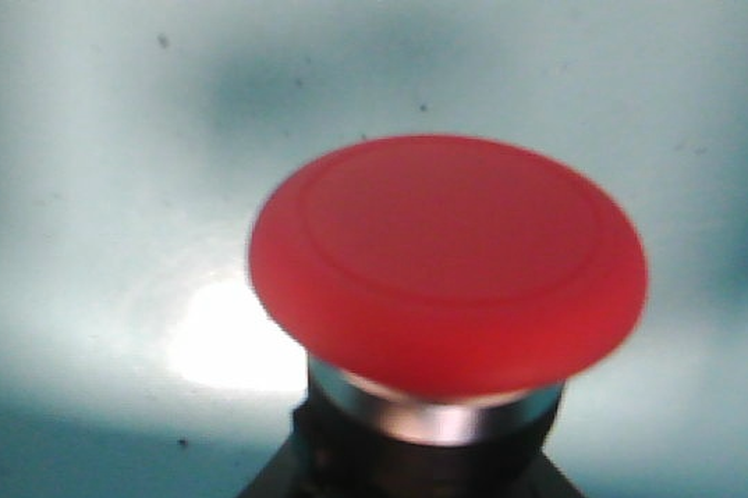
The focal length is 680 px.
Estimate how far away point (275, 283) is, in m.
0.072
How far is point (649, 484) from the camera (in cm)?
16.7
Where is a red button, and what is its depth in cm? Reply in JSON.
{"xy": [440, 264], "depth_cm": 7.1}
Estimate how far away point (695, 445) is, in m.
0.162
